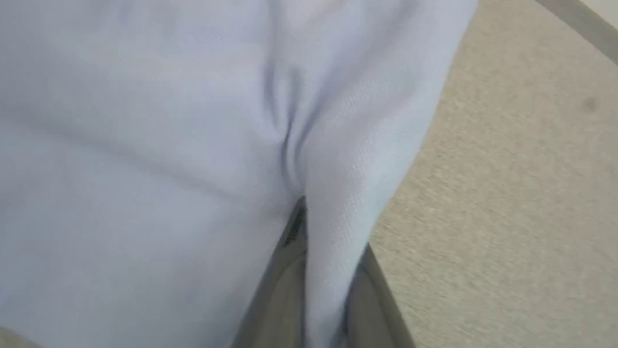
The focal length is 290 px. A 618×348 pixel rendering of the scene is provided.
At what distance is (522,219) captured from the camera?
16.5 centimetres

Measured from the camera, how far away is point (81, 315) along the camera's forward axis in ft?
0.383

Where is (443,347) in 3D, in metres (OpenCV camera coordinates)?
(0.068, 0.087, 0.139)

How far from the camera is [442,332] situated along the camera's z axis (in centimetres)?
14.0

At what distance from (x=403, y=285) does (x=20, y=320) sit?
0.170m

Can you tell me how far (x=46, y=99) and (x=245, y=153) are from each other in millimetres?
86

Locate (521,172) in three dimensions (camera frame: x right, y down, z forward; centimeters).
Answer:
(13.1, -0.1, 17.2)

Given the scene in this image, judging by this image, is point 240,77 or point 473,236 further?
point 473,236

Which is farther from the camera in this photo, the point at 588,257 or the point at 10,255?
the point at 588,257

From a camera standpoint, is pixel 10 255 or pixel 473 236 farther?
pixel 473 236

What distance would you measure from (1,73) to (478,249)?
0.238 m

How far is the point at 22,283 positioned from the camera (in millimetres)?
114

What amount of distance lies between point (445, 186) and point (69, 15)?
0.645 ft

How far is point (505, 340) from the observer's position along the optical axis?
0.480 feet

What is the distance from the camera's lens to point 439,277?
5.75 inches

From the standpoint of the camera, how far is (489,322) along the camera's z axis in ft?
0.481

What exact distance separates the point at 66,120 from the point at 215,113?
6.4 centimetres

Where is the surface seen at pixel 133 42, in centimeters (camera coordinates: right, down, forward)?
(-7.4, -5.6, 12.0)

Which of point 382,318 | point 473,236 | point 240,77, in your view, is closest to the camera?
point 382,318

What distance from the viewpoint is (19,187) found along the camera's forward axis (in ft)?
0.383

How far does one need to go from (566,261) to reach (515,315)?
0.052 metres

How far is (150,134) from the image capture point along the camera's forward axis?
0.119m

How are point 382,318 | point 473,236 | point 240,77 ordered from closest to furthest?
1. point 382,318
2. point 240,77
3. point 473,236
